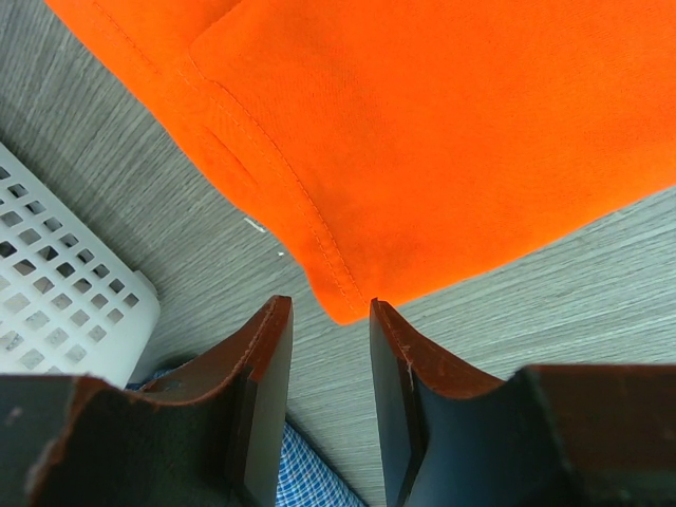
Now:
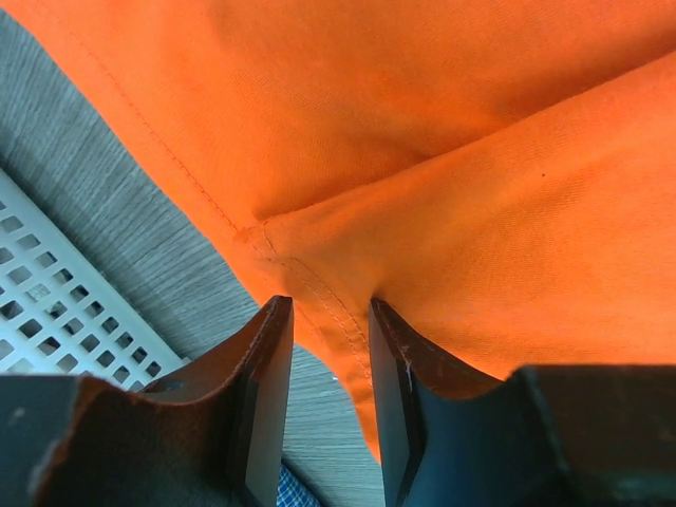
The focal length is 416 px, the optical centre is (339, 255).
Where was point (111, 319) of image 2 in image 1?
[54, 221]
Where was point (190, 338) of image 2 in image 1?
[139, 245]
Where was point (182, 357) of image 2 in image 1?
[134, 270]
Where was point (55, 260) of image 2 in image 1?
out of view
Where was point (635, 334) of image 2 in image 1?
[534, 100]
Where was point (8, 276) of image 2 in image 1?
out of view
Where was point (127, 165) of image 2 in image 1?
[54, 37]
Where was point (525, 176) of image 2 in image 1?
out of view
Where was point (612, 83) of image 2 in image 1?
out of view
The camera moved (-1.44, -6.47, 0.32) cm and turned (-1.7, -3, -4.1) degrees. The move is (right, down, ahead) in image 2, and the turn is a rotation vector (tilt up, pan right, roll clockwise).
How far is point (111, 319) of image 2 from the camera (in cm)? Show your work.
Same point in image 1: (54, 221)
Lens distortion: small
Corrected for the turn = (54, 221) rotated by (1.7, 3, 4.1) degrees = (87, 191)
Disparity in y = 191 - 319 = -128 px
Pixels from centre = 191 - 255 = -64 px
Depth = (focal length * move down - pixels from centre * move ahead) / disparity = (416 * (-6.47) - (-64) * 0.32) / (-128) = (-2691.52 - (-20.48)) / (-128) = -2671.04 / (-128) = 20.9 cm
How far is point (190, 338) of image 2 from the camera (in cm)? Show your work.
Same point in image 1: (139, 245)
Lens distortion: small
Corrected for the turn = (139, 245) rotated by (1.7, 3, 4.1) degrees = (166, 220)
Disparity in y = 220 - 338 = -118 px
Pixels from centre = 220 - 255 = -35 px
Depth = (focal length * move down - pixels from centre * move ahead) / disparity = (416 * (-6.47) - (-35) * 0.32) / (-118) = (-2691.52 - (-11.2)) / (-118) = -2680.32 / (-118) = 22.7 cm
